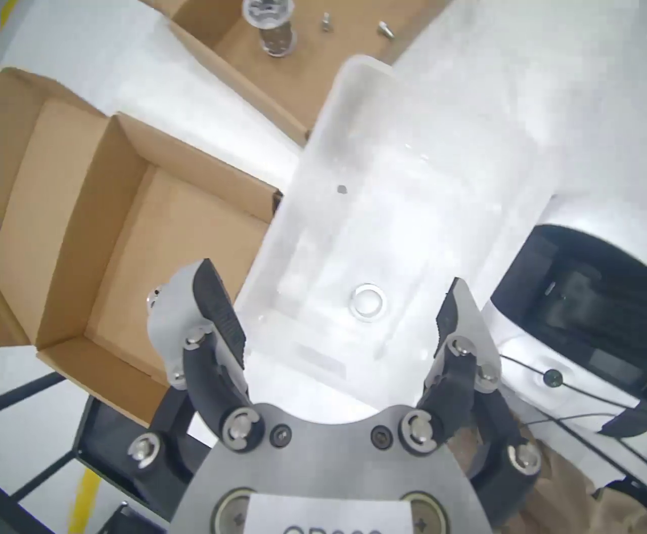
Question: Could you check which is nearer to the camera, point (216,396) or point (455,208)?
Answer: Point (216,396).

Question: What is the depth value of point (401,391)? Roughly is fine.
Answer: 332 mm.

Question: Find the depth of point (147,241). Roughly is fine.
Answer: 329 mm.

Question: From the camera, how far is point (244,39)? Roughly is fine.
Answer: 294 mm.

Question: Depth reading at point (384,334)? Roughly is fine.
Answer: 327 mm.

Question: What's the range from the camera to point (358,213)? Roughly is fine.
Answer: 313 mm.

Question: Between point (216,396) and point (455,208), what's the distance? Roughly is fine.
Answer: 334 mm.

